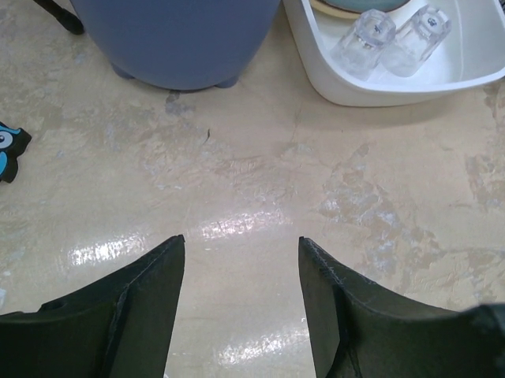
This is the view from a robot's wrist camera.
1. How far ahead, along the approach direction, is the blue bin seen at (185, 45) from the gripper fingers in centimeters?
18.6 centimetres
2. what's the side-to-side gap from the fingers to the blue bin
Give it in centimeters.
5.2 centimetres left
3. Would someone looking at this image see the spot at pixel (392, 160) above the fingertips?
yes
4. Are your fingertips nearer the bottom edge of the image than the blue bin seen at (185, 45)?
yes
